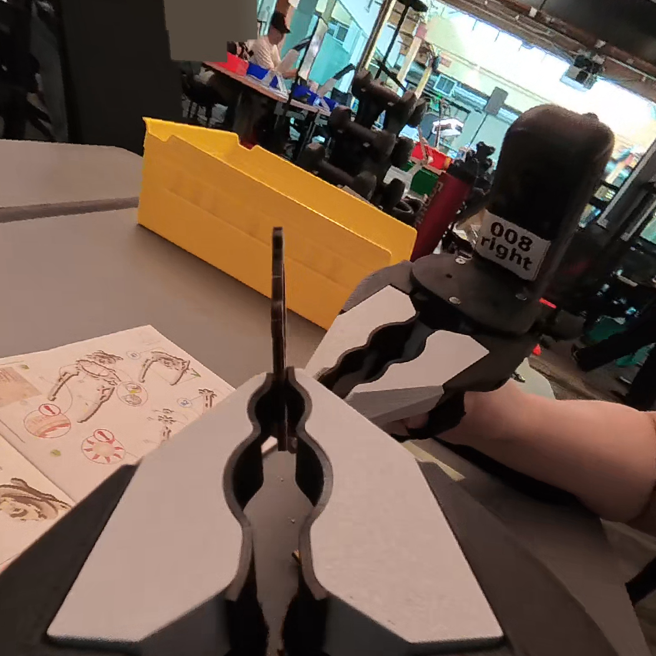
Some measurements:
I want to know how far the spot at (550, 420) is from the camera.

The spot at (550, 420) sits about 38.1cm away.

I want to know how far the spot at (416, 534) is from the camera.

The spot at (416, 534) sits about 7.6cm away.

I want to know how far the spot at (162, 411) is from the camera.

The spot at (162, 411) sits about 28.3cm away.

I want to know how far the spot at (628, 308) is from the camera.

The spot at (628, 308) sits about 452.0cm away.

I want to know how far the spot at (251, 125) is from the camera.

The spot at (251, 125) sits about 452.2cm away.

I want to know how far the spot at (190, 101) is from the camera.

The spot at (190, 101) sits about 446.3cm away.

